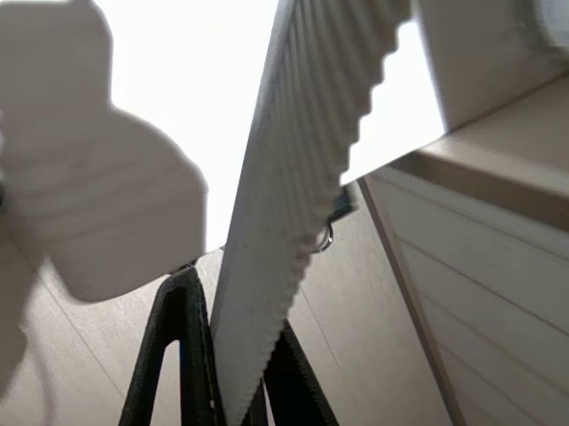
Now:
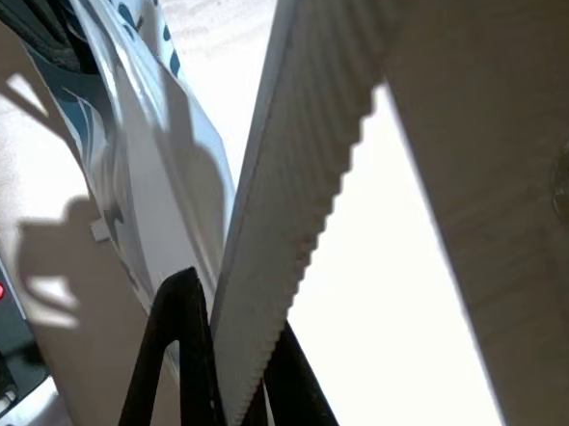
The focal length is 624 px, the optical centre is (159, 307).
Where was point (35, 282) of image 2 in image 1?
out of view
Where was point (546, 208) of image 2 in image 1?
out of view
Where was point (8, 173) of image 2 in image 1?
out of view
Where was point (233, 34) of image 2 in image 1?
out of view
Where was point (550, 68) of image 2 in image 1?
out of view
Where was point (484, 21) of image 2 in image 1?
out of view
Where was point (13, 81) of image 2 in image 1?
out of view
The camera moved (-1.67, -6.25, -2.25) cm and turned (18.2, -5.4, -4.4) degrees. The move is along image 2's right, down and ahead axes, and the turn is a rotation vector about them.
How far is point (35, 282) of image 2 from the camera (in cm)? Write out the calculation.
In image 1: out of view, so can't triangulate
Depth ≈ 30.6 cm
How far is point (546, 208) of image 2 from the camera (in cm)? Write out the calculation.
In image 1: out of view, so can't triangulate
Depth ≈ 31.1 cm
